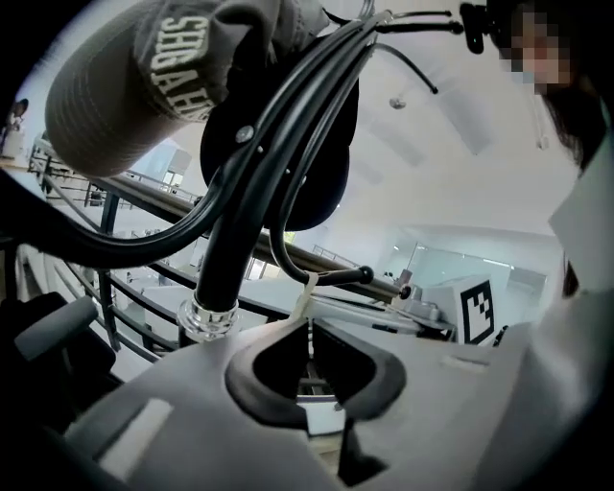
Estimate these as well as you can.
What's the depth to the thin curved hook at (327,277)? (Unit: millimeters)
138
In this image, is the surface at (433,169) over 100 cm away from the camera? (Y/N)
Y
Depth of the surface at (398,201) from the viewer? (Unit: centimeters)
315.1
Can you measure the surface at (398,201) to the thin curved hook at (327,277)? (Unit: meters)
3.911
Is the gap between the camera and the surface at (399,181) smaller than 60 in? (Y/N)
N
